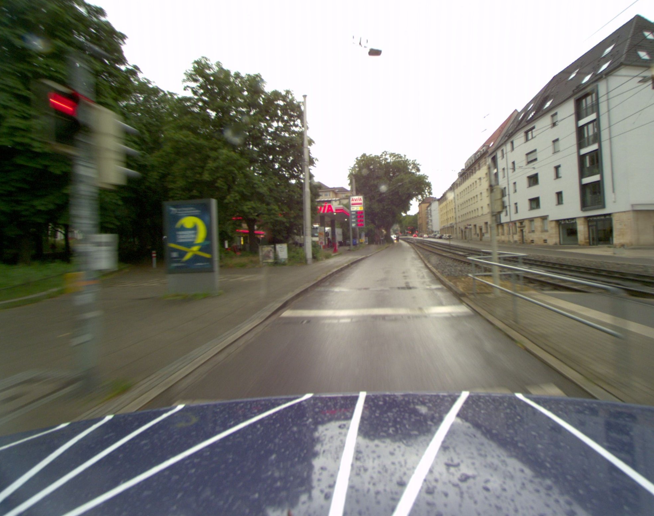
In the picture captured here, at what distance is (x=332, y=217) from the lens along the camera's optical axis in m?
45.4

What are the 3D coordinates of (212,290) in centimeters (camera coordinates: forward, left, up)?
(851, 296, -84)

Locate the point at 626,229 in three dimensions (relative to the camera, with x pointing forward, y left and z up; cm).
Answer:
(2408, -2691, 248)

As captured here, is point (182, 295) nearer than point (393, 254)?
Yes

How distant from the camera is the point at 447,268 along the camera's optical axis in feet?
46.0

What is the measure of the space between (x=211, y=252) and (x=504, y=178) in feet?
165

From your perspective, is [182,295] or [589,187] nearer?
[182,295]

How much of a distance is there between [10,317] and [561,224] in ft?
142

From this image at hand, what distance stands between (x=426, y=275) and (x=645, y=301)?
7147mm

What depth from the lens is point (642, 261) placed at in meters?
16.5

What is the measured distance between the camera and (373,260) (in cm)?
2253

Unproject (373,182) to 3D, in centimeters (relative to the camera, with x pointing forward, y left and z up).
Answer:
(6182, -993, 1581)

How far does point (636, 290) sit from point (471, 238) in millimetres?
66226

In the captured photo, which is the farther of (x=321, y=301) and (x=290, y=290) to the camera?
(x=290, y=290)

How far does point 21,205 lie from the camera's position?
16.3m

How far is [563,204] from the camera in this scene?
31.6 metres

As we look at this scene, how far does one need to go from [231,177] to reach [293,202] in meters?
4.33

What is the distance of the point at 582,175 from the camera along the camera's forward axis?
2814 centimetres

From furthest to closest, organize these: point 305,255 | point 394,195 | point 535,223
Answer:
point 394,195, point 535,223, point 305,255

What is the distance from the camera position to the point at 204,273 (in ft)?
27.8

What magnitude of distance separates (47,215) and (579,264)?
2858cm

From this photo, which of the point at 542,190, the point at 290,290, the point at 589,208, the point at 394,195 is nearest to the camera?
the point at 290,290

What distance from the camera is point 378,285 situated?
10951 mm
